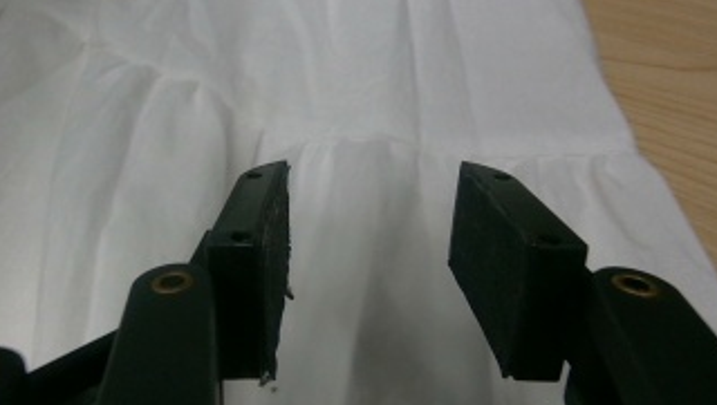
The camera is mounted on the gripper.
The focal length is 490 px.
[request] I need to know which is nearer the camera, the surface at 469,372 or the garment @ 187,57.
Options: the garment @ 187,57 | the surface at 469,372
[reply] the surface at 469,372
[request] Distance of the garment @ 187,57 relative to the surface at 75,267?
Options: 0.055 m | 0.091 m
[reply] 0.091 m
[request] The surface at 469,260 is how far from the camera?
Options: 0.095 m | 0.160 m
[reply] 0.095 m
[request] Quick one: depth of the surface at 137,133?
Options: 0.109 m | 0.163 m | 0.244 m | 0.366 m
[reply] 0.163 m
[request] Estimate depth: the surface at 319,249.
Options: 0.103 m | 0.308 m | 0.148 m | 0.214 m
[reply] 0.148 m
